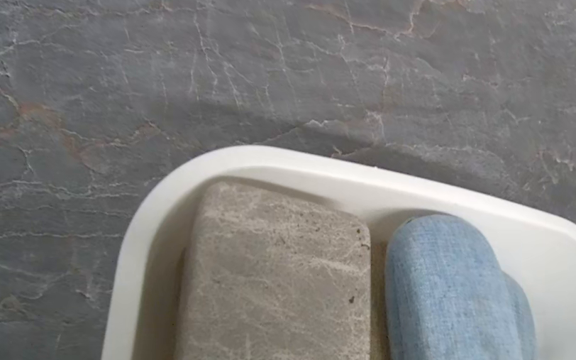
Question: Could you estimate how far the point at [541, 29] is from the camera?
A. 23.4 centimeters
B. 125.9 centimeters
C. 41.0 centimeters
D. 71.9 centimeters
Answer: C.

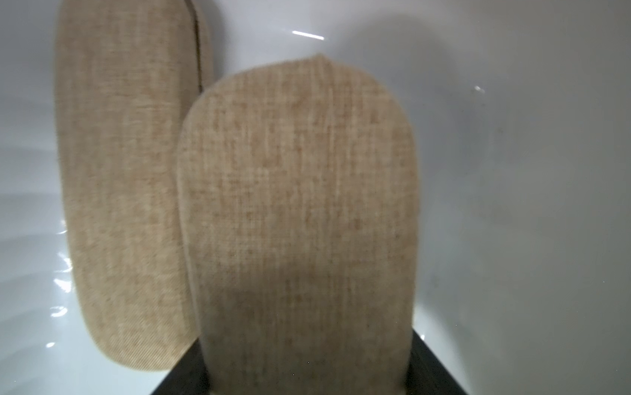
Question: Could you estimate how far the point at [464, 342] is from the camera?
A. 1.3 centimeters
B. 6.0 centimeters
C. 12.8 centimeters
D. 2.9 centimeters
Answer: C.

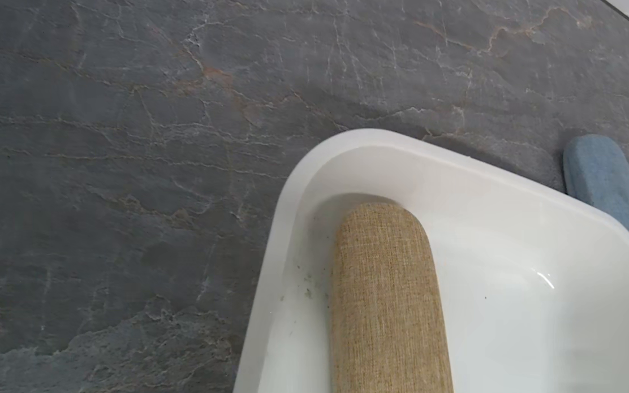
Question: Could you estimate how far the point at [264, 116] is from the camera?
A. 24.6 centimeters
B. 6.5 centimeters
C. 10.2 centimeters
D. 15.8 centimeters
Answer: A.

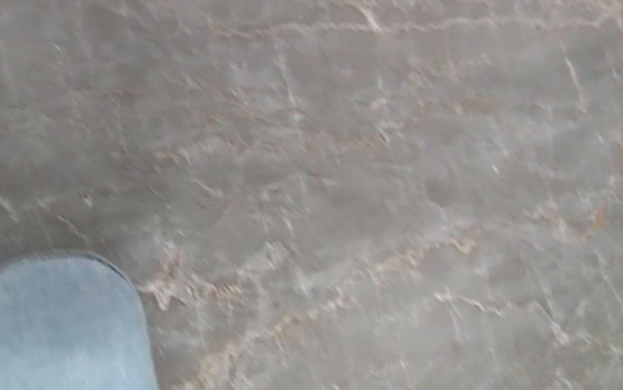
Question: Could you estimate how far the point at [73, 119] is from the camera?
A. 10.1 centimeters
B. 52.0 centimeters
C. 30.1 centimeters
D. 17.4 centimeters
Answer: D.

